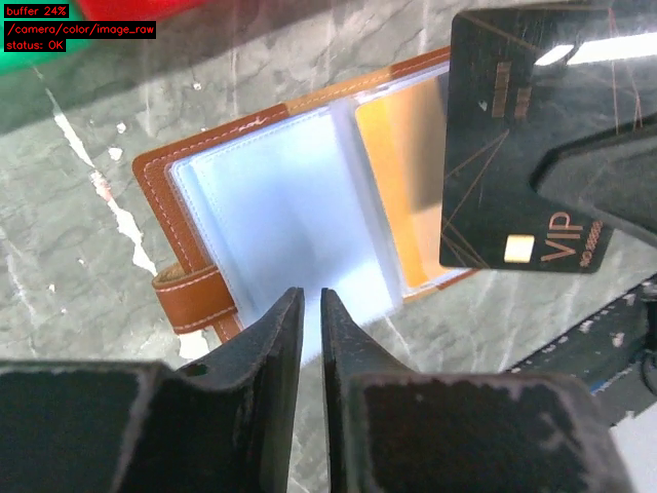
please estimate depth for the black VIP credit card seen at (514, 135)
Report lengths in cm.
11.5 cm.

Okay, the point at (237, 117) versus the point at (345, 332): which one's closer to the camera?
The point at (345, 332).

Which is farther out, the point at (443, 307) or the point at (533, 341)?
The point at (533, 341).

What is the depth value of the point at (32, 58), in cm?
9.6 cm.

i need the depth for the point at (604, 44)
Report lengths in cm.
9.9 cm.

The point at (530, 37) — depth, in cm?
10.1 cm.

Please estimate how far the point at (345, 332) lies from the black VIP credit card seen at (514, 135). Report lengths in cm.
7.4 cm.

